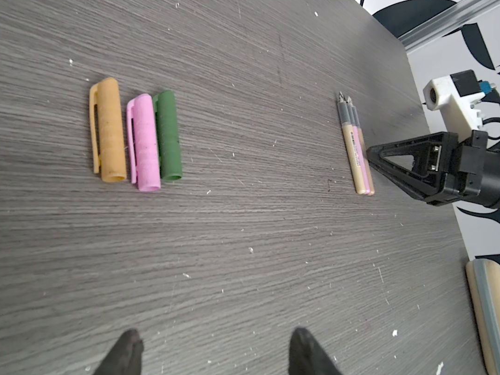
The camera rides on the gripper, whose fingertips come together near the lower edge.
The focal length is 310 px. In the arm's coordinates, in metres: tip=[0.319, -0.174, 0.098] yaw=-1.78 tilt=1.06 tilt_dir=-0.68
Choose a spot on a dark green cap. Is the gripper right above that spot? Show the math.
Dark green cap: at (163, 100)
Where the gripper would land: (101, 339)
Offset right in the image ≈ 0.016 m
Offset up in the image ≈ 0.133 m
Image right, in the arm's axes = (cos(yaw), sin(yaw)) = (cos(-1.78), sin(-1.78)) = (-0.208, -0.978)
Image up, in the arm's axes = (-sin(yaw), cos(yaw)) = (0.978, -0.208)
Move = offset right × image right + offset up × image up = 0.016 × (-0.208, -0.978) + 0.133 × (0.978, -0.208) = (0.127, -0.043) m
New position = tip + move = (0.319, -0.174) + (0.127, -0.043) = (0.446, -0.217) m
Length of the move = √(0.127² + (-0.043)²) = 0.134 m
Lined up (within 0.02 m)? 0.134 ≥ 0.02, so no
